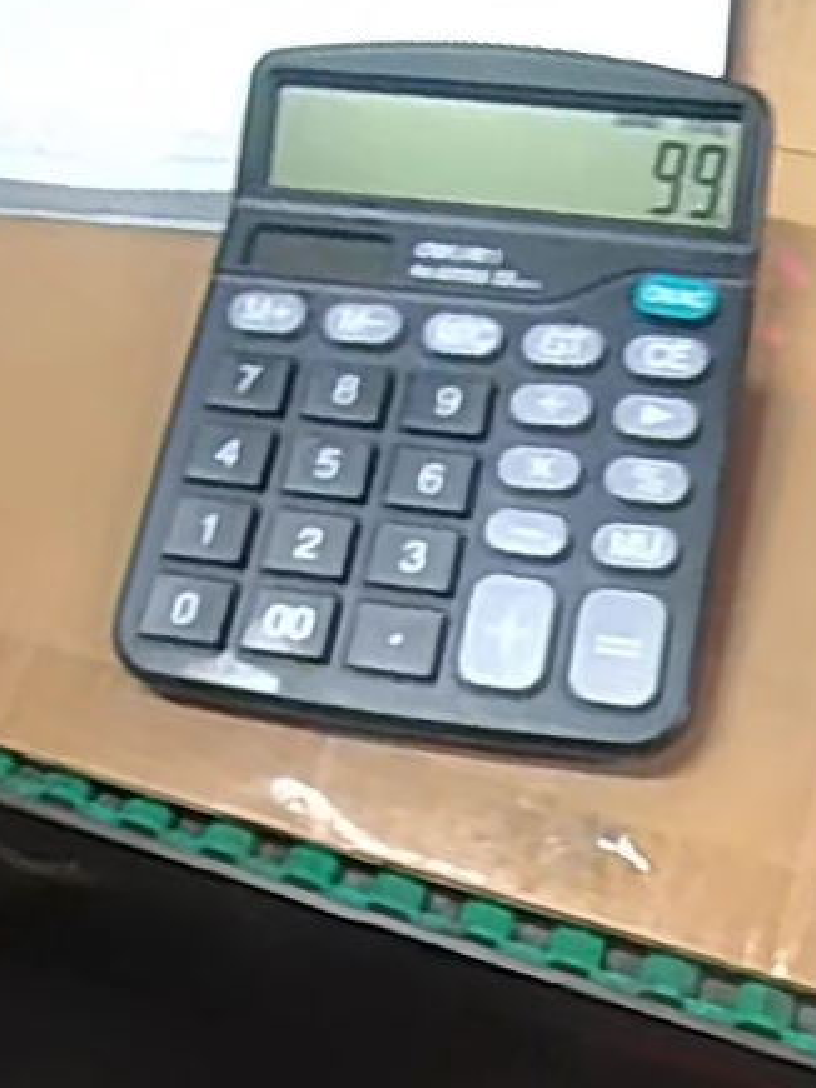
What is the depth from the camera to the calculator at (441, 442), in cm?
30.0
